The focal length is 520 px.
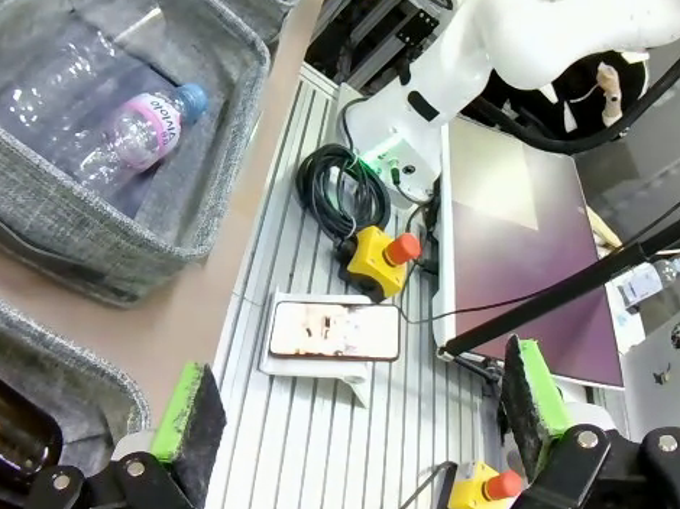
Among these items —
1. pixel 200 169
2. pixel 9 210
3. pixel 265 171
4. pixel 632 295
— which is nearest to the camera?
pixel 9 210

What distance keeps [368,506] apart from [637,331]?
877mm

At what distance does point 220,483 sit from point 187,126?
35.4cm

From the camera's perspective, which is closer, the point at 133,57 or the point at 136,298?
the point at 136,298

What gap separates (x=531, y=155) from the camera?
1098 millimetres

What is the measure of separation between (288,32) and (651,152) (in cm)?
270.9

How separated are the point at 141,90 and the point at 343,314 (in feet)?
1.09

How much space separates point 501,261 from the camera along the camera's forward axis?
0.88 metres

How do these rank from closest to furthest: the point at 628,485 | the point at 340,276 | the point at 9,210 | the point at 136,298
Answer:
the point at 628,485, the point at 9,210, the point at 136,298, the point at 340,276

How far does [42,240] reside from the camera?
0.29 m

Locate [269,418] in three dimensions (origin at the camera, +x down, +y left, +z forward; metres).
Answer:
(0.185, 0.078, 0.568)

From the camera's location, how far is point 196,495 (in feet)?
0.37

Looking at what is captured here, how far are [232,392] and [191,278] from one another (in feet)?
0.62

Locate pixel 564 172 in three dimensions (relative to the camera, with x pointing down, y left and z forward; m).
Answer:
(-0.181, -0.511, 1.107)

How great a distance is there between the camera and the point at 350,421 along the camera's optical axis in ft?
2.10

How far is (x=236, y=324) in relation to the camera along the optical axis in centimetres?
59.8

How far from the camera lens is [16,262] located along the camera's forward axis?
0.32 meters

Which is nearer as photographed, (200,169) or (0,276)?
(0,276)

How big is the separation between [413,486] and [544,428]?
60.5cm

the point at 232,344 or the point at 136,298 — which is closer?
the point at 136,298

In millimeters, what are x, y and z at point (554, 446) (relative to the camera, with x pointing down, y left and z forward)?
(42, -46, 102)

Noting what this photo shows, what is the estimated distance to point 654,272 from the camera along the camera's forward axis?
41.48 inches

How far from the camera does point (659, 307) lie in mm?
2556
